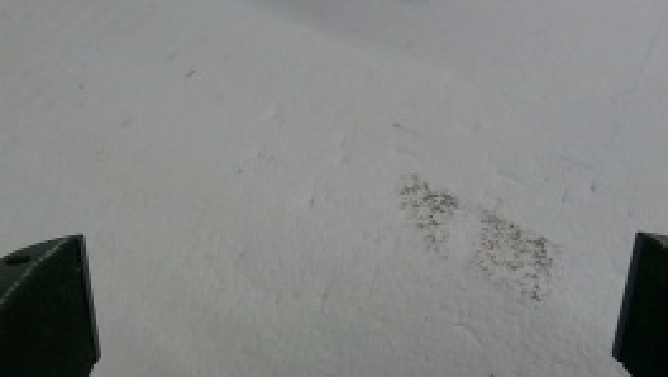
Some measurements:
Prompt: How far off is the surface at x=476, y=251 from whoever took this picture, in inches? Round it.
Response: About 6 inches

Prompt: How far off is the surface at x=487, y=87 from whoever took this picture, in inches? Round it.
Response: About 8 inches

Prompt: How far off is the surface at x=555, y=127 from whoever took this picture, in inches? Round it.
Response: About 8 inches

